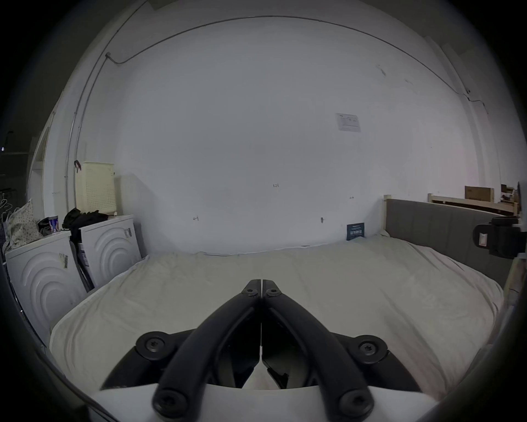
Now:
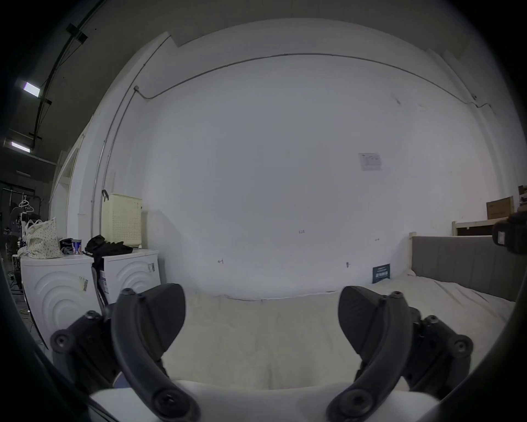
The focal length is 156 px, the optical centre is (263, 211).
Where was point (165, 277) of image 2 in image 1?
[142, 241]
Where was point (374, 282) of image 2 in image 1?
[348, 239]
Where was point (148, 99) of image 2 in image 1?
[120, 63]
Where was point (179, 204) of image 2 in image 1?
[152, 164]
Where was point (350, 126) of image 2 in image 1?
[331, 87]
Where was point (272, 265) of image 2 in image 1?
[246, 219]
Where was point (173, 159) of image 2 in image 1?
[145, 119]
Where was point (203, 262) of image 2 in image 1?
[179, 221]
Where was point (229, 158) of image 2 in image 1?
[202, 113]
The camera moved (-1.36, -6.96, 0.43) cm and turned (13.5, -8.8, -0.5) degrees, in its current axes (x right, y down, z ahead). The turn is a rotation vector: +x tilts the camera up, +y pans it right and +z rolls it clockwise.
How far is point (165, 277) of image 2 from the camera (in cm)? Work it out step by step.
In image 1: (142, 241)
Lens distortion: too large to triangulate
Depth ≈ 126.6 cm
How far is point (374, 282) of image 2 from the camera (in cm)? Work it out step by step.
In image 1: (348, 239)
Lens distortion: too large to triangulate
Depth ≈ 95.8 cm
